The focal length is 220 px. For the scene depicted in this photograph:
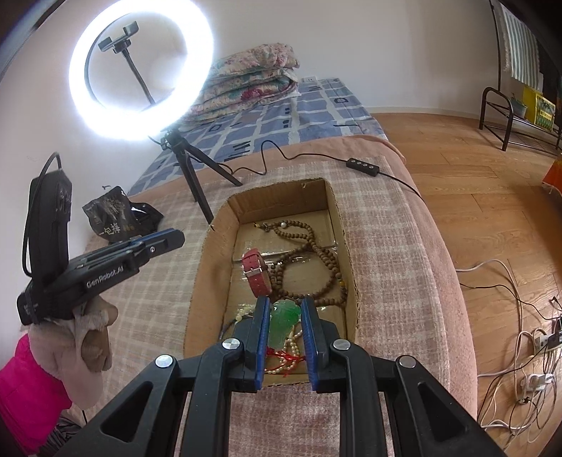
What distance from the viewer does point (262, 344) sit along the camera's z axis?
0.078 meters

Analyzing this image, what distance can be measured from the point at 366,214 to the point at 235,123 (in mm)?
783

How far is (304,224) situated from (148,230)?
36.0 cm

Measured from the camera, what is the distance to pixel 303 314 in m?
0.102

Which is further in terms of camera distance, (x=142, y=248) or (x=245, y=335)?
(x=142, y=248)

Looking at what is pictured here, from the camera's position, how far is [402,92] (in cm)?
119.6

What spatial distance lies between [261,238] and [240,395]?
22.7 cm

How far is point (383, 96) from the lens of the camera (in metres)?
1.262

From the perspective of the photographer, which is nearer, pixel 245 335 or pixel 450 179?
pixel 245 335

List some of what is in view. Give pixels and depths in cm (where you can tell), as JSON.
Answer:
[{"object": "red watch strap", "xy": [257, 272], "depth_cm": 23.6}, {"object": "red cord", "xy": [285, 357]}, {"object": "cardboard box", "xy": [195, 304], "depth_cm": 22.8}, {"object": "green jade pendant", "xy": [285, 318], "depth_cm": 12.6}]

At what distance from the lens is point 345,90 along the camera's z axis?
909mm

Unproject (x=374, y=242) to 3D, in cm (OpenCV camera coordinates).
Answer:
(12.8, 1.8, 28.2)

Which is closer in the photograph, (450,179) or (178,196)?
(178,196)

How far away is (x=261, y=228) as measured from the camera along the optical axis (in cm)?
35.1

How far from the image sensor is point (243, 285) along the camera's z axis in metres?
0.293

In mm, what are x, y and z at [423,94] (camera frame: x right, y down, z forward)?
(1053, -1031, 1154)

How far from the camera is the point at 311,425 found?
15.2 cm

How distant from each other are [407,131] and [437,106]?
574 millimetres
